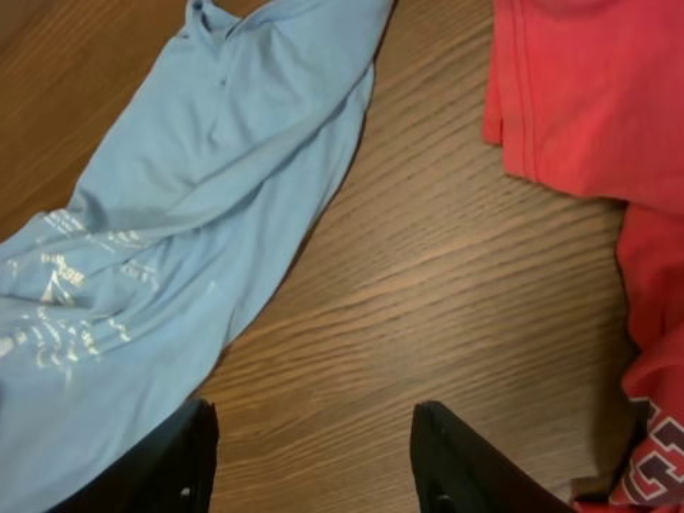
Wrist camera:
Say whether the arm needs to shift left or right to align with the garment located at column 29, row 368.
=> Left.
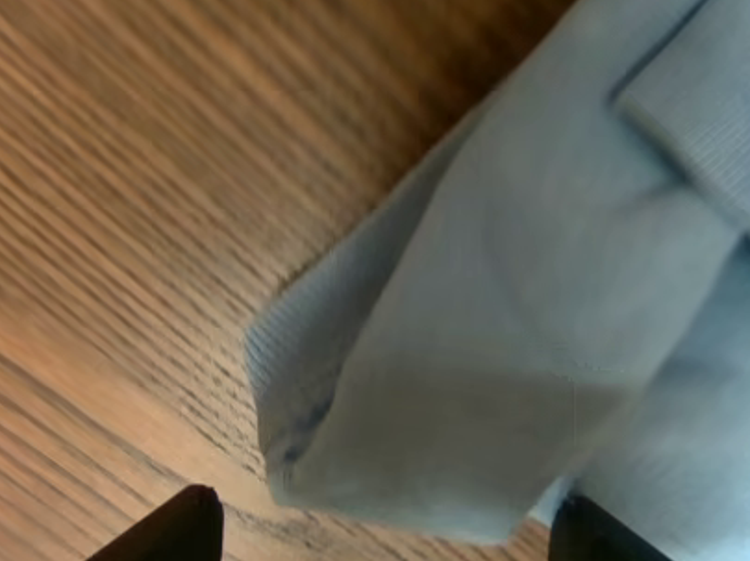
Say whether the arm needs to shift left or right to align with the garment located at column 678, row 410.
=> Right.
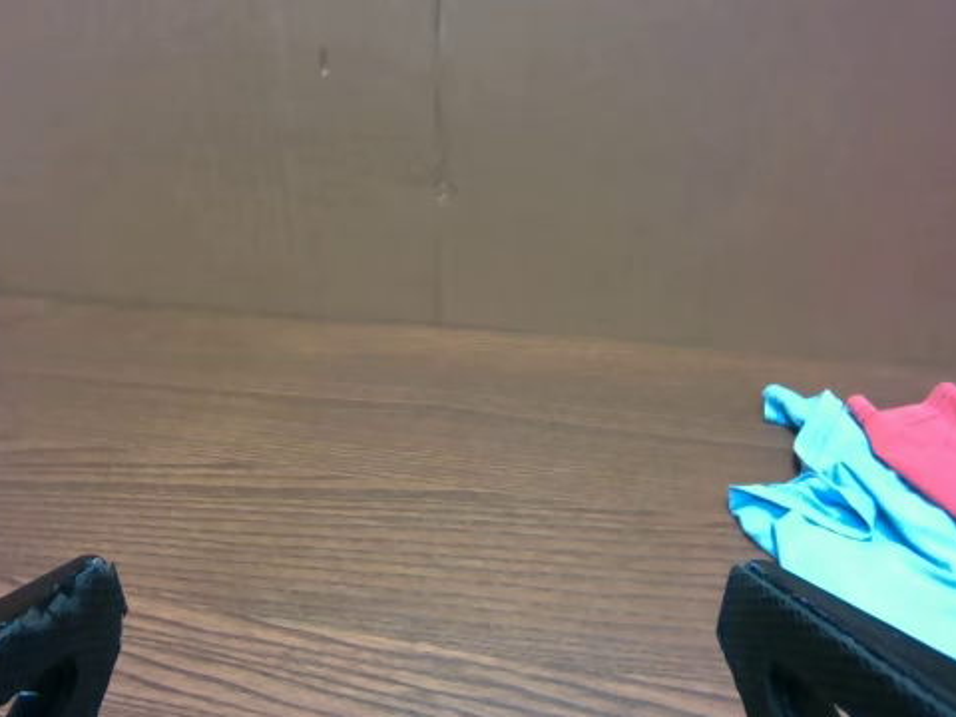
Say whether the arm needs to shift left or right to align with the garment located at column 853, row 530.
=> Right.
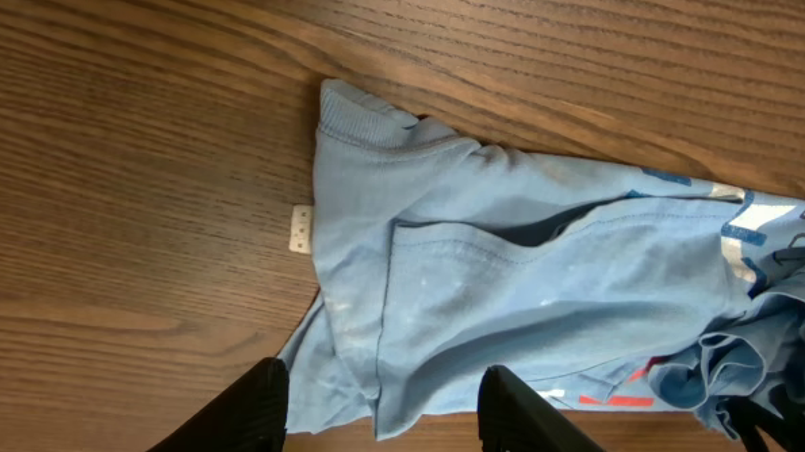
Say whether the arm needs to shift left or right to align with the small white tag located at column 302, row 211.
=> Left.
